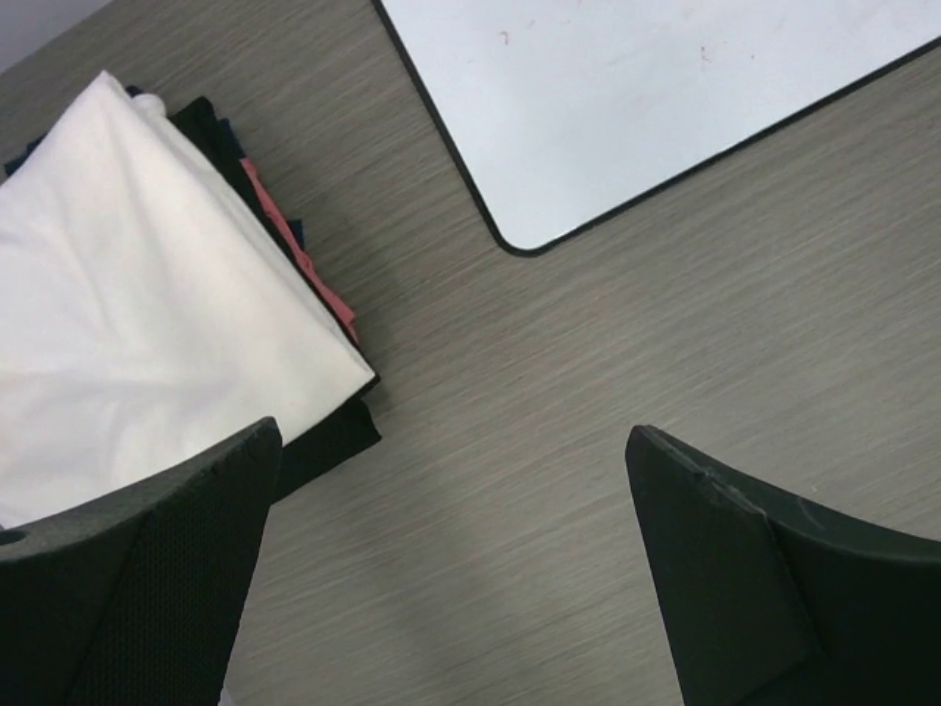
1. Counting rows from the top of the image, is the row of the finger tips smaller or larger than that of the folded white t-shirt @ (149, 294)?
larger
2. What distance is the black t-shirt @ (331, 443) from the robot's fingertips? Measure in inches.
9.2 in
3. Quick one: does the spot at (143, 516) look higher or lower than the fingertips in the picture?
lower
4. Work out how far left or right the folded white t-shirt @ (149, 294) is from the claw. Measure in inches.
7.0 in to the left
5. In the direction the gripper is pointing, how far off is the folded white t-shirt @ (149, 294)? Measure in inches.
6.1 in
